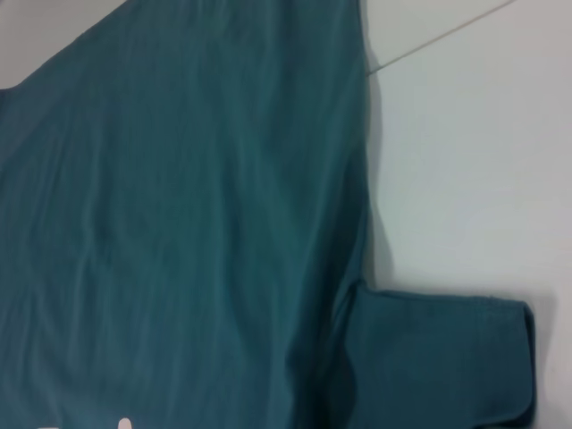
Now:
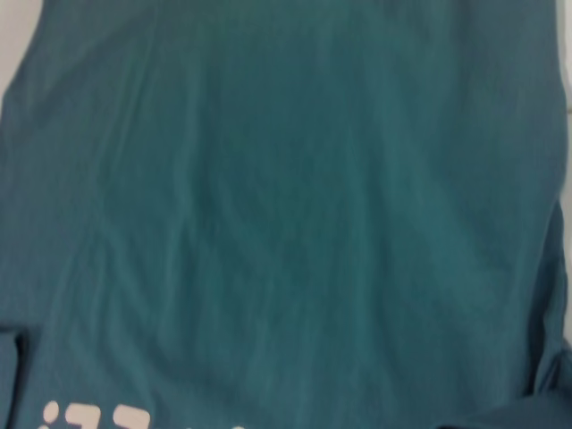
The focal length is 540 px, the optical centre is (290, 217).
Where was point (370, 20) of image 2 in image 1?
[221, 47]
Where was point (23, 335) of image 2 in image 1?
out of view
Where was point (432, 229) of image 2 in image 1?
[265, 201]
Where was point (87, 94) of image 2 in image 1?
[22, 173]
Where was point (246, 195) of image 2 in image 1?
[133, 218]
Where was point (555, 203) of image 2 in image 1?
[353, 150]
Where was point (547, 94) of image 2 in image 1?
[346, 65]
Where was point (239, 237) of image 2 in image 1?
[127, 255]
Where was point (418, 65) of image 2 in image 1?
[255, 72]
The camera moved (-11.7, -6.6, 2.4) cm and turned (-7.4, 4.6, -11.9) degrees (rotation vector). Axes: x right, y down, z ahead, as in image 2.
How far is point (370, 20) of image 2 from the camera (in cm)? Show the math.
Same point in image 1: (221, 47)
Lens distortion: small
Corrected for the turn = (221, 47) rotated by (7.4, -4.6, 11.9) degrees = (218, -52)
Shift in x = 218 - 370 = -152 px
Pixels from centre = 218 - 290 = -72 px
Depth = (focal length · move right - pixels from centre · move ahead) / shift = (540 · (-11.7) - (-72) · 2.4) / (-152) = (-6318 - (-172.8)) / (-152) = -6145.2 / (-152) = 40.4 cm
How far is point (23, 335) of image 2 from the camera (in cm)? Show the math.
Same point in image 1: out of view, so can't triangulate
Depth by eye ≈ 41.6 cm
